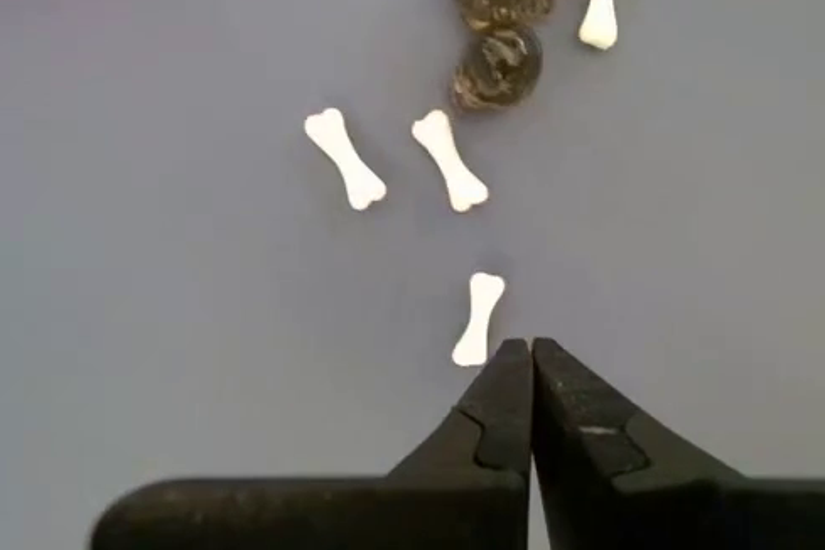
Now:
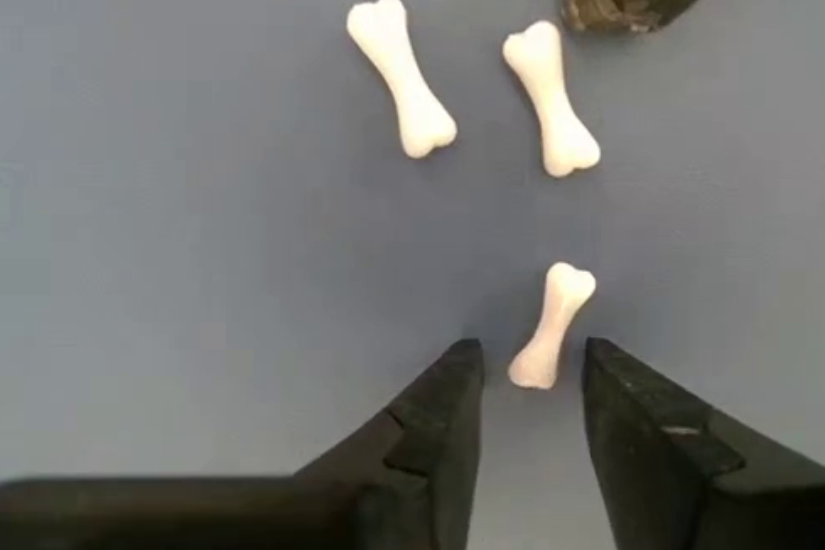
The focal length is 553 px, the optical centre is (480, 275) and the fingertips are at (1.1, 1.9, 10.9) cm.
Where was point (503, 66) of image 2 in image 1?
[414, 141]
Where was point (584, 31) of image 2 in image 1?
[463, 113]
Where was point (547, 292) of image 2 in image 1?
[472, 294]
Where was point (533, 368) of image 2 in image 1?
[469, 351]
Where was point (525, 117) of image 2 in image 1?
[433, 173]
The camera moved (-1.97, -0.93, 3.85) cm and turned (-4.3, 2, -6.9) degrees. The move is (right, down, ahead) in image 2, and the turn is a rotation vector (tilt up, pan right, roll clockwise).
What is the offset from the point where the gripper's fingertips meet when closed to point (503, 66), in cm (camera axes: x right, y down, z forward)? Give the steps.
Same point in image 1: (414, 141)
Lens distortion: small
With the camera's turn undone = (414, 141) rotated by (4.3, -2, 6.9) degrees = (412, 87)
Disparity in x = 412 − 503 = -91 px
Pixels from centre = 412 − 480 = -68 px
Depth = (focal length × move right − pixels from centre × move ahead) ÷ disparity = (553 × (-1.97) − (-68) × 3.85) ÷ (-91) = (-1089.41 − (-261.8)) ÷ (-91) = -827.61 ÷ (-91) = 9.1 cm
Right of the camera = (x − centre x) × depth ÷ focal length = (503 − 480) × 9.1 ÷ 553 = 0.4 cm
Down from the camera = (y − centre y) × depth ÷ focal length = (66 − 275) × 9.1 ÷ 553 = -3.4 cm
From the fingertips = (right, down, depth) − fingertips = (0.4, -3.4, 9.1) − (1.1, 1.9, 10.9) = (-0.7, -5.3, -1.8) cm
Would the fingertips close on that exact spot? no
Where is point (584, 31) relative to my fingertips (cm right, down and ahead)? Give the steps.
Same point in image 1: (463, 113)
Lens distortion: small
With the camera's turn undone = (463, 113) rotated by (4.3, -2, 6.9) degrees = (466, 65)
Disparity in x = 466 − 584 = -118 px
Pixels from centre = 466 − 480 = -14 px
Depth = (focal length × move right − pixels from centre × move ahead) ÷ disparity = (553 × (-1.97) − (-14) × 3.85) ÷ (-118) = (-1089.41 − (-53.9)) ÷ (-118) = -1035.51 ÷ (-118) = 8.8 cm
Right of the camera = (x − centre x) × depth ÷ focal length = (584 − 480) × 8.8 ÷ 553 = 1.7 cm
Down from the camera = (y − centre y) × depth ÷ focal length = (31 − 275) × 8.8 ÷ 553 = -3.9 cm
From the fingertips = (right, down, depth) − fingertips = (1.7, -3.9, 8.8) − (1.1, 1.9, 10.9) = (0.6, -5.8, -2.1) cm
Would the fingertips close on that exact spot? no
